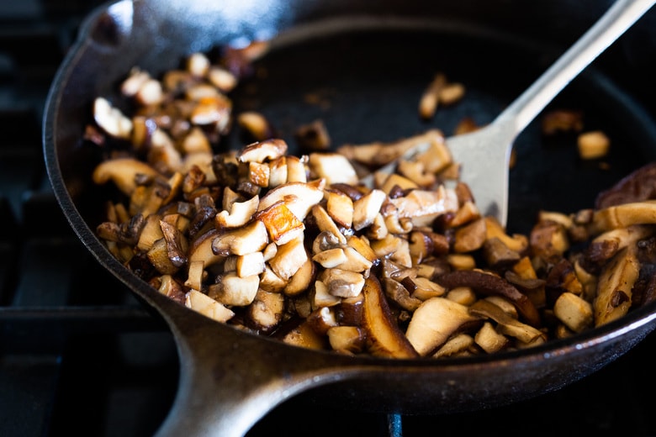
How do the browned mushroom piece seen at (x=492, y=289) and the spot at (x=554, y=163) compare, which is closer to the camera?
The browned mushroom piece seen at (x=492, y=289).
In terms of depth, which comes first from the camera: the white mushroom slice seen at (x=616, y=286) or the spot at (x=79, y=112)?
The white mushroom slice seen at (x=616, y=286).
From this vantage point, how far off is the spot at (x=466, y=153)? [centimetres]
48.2 cm.
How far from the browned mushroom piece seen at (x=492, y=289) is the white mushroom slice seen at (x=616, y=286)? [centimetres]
5.0 cm.
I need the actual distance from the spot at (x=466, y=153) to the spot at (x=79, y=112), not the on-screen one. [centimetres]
19.1 cm.
